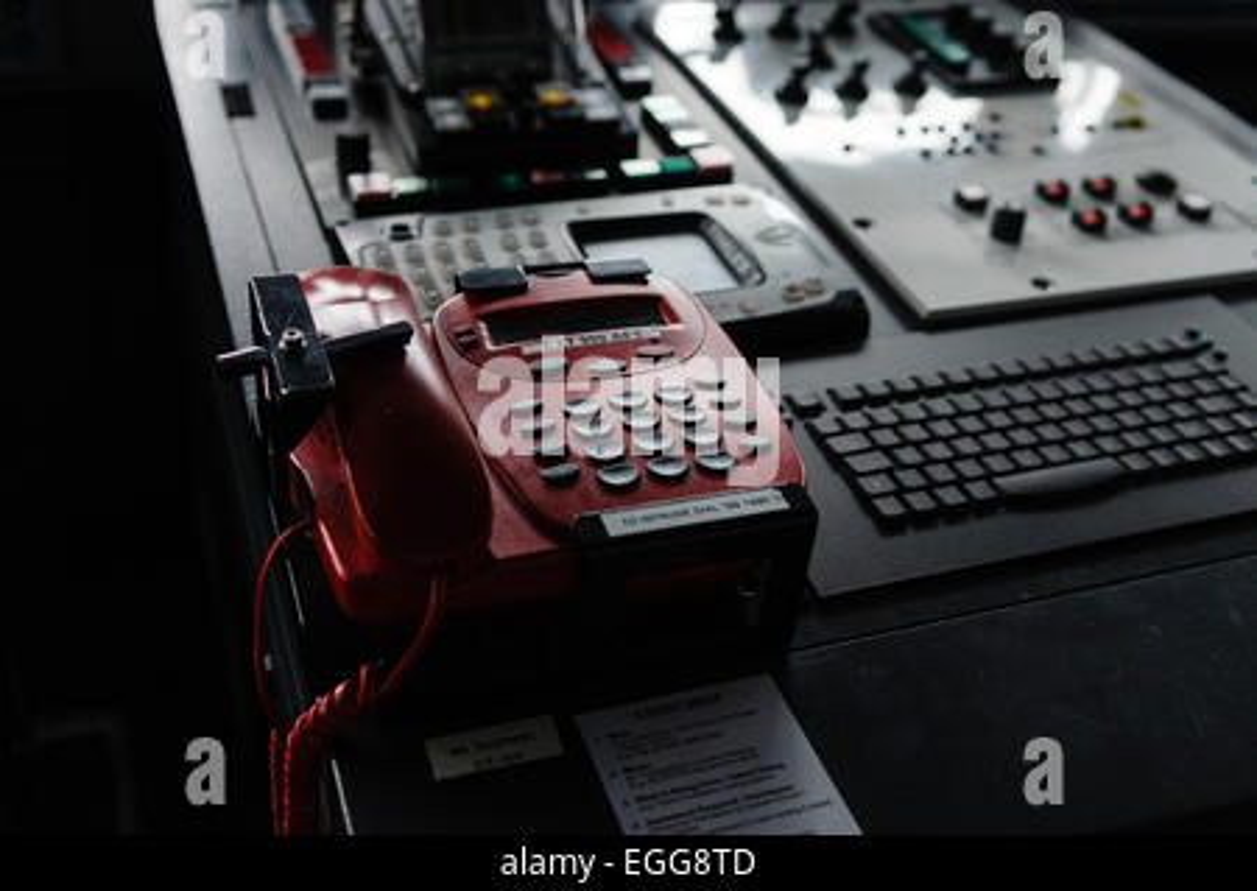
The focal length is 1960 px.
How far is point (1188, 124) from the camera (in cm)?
111.0
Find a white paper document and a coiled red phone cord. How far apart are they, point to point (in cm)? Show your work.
White paper document: at (713, 766), depth ≈ 67.9 cm
Coiled red phone cord: at (325, 710), depth ≈ 65.6 cm
Offset in the image plane ≈ 13.3 cm
Depth offset = 67.9 - 65.6 = 2.3 cm
Total distance = √(offset in the image plane² + depth offset²) = √(13.3² + 2.3²) = 13.5 cm
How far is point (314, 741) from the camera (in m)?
0.659
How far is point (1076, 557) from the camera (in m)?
0.776
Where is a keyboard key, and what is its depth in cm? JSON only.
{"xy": [1062, 481], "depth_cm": 79.8}
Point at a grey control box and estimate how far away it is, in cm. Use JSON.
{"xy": [649, 230], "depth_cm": 94.2}
